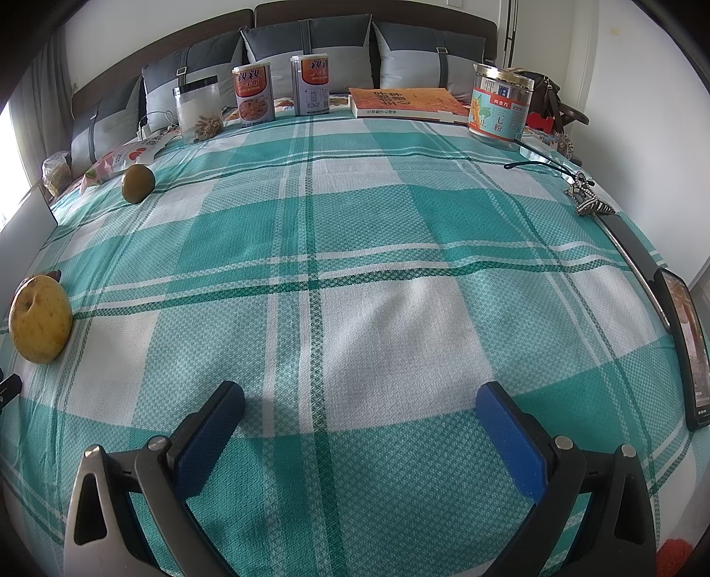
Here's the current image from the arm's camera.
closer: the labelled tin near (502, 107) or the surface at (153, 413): surface at (153, 413)
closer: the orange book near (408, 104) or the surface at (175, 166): surface at (175, 166)
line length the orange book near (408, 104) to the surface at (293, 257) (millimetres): 394
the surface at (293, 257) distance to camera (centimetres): 16
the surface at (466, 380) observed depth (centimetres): 11
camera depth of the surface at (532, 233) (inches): 7
